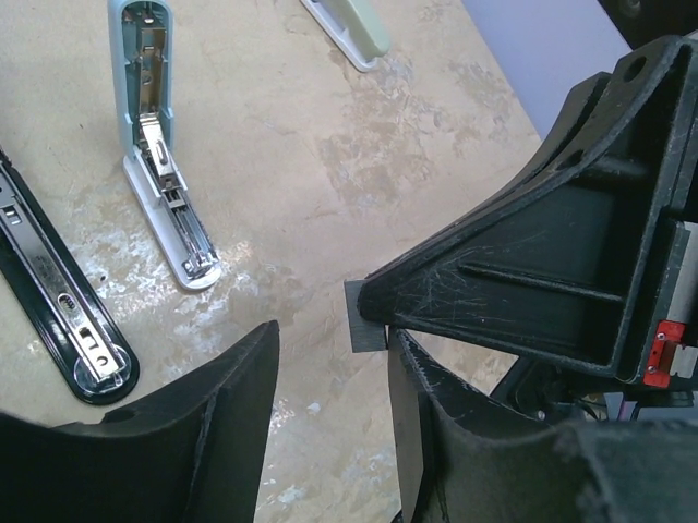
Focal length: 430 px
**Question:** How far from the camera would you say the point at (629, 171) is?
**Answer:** roughly 4.9 in

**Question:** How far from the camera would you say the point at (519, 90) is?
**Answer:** roughly 25.7 in

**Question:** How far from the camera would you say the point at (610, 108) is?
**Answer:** roughly 5.0 in

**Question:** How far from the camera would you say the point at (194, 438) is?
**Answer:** roughly 2.6 in

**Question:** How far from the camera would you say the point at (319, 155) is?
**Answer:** roughly 15.3 in

